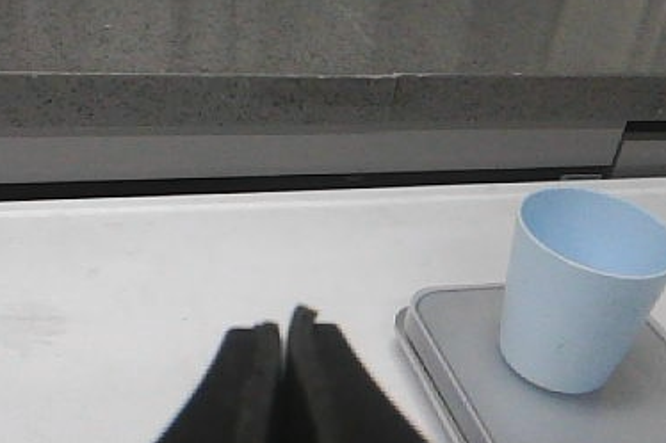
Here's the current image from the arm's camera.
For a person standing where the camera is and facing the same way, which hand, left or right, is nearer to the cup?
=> right
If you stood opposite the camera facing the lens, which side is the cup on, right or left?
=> left
